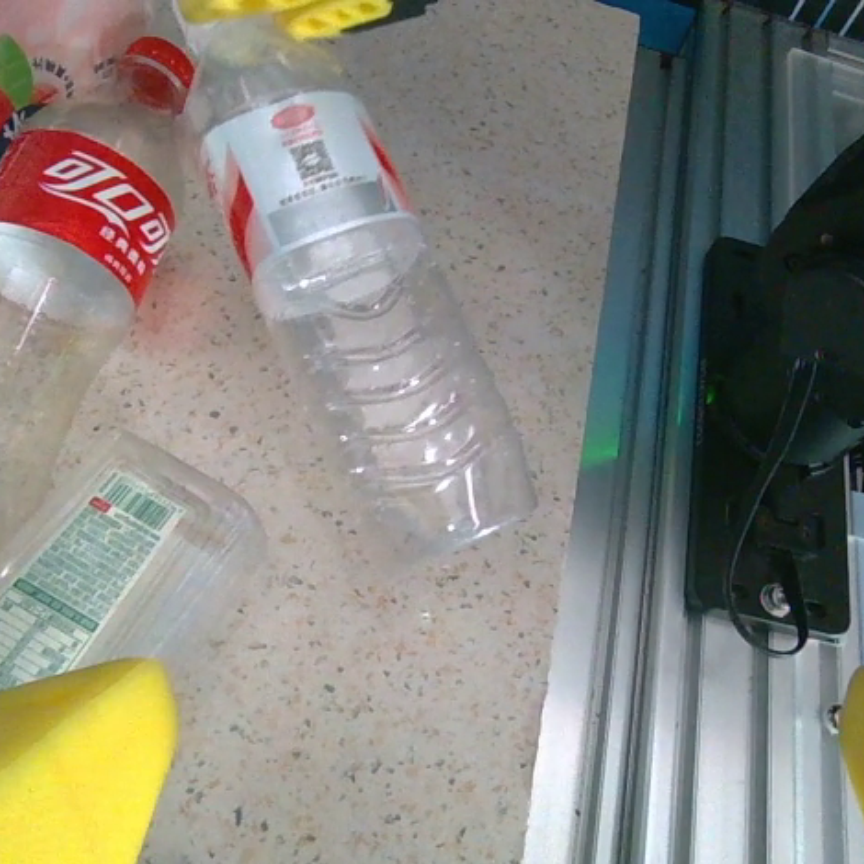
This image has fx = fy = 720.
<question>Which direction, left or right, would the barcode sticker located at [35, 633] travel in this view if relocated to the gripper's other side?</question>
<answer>Right</answer>
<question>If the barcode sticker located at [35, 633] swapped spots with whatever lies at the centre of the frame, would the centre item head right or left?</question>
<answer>Left</answer>
